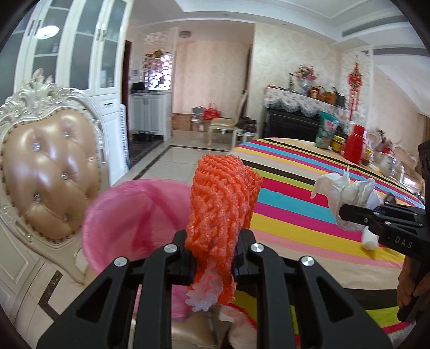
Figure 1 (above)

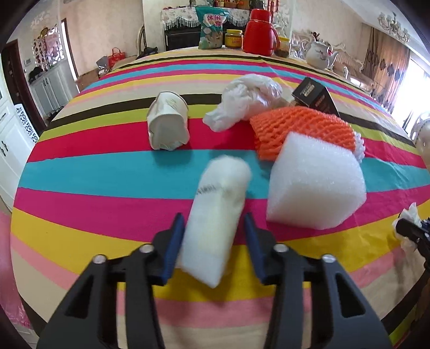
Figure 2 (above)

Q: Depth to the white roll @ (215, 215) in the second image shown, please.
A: about 10.5 centimeters
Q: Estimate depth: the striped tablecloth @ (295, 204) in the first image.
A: about 35.7 centimeters
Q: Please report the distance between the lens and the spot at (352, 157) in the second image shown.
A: about 9.8 centimeters
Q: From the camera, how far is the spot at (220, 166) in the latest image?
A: about 12.6 centimeters
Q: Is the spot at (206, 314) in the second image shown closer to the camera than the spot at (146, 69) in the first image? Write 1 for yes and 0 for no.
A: 1
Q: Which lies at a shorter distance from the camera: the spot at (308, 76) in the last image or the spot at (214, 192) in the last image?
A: the spot at (214, 192) in the last image
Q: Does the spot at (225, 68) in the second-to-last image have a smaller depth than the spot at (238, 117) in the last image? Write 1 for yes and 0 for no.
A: 0
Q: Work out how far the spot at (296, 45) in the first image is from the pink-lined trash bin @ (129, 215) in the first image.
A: about 335.4 centimeters
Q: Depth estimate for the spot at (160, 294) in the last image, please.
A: about 9.4 centimeters
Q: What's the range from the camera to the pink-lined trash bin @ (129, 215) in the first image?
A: about 31.0 centimeters
